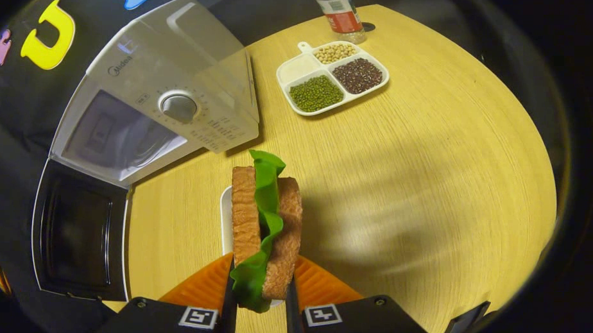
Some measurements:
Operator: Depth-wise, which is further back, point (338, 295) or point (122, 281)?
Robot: Point (122, 281).
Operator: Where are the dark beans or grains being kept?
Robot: They are in one compartment of a white divided tray on the table.
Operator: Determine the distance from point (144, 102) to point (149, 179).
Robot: Approximately 0.297 m.
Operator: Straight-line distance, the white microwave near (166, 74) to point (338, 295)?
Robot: Approximately 0.233 m.
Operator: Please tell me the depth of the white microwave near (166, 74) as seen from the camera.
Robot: Approximately 0.145 m.
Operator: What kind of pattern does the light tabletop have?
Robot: Woodgrain
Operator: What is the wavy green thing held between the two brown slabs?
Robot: A lettuce leaf, likely a toy one
